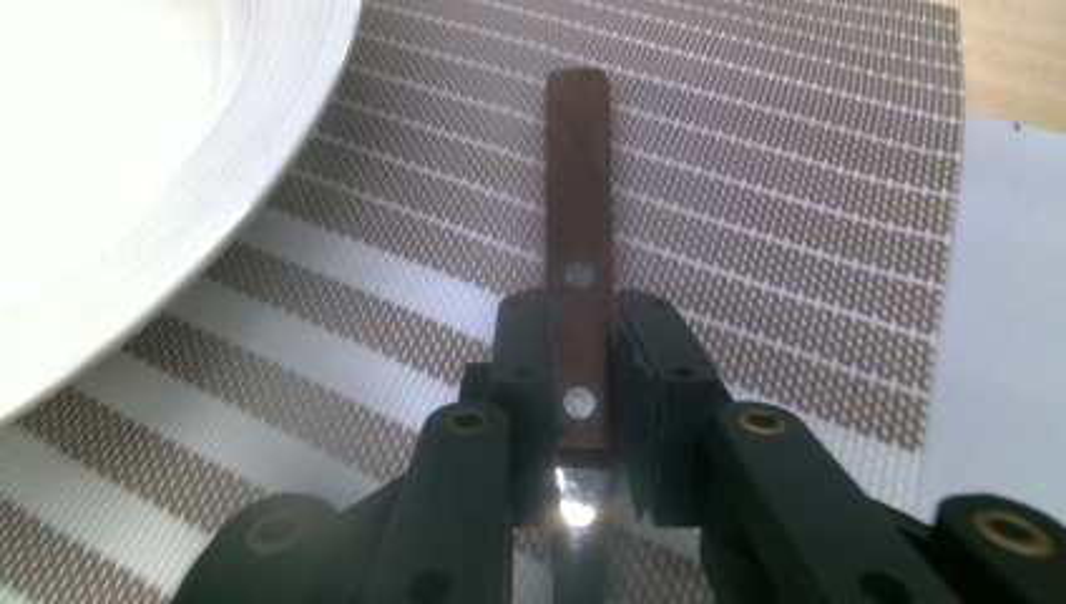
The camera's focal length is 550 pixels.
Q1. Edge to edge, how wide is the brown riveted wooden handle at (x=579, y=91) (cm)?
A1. 1.1 cm

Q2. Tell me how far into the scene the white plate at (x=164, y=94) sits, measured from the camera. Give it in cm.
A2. 14.6 cm

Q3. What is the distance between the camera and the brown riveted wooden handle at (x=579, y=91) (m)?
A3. 0.100 m

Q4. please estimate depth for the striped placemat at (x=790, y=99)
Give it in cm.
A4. 14.0 cm

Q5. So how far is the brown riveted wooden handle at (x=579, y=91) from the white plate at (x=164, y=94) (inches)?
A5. 4.6 in

